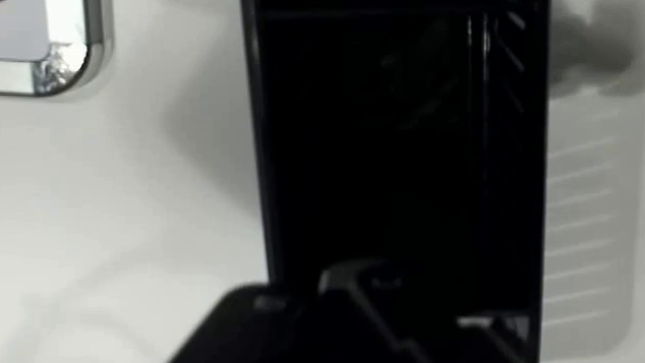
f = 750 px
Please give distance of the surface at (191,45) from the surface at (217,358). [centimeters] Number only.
18.4
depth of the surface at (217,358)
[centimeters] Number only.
10.5
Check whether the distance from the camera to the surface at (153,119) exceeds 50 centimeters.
No.
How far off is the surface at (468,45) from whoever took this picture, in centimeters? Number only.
24.8
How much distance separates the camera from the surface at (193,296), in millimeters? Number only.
305
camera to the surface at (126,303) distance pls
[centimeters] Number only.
31.1
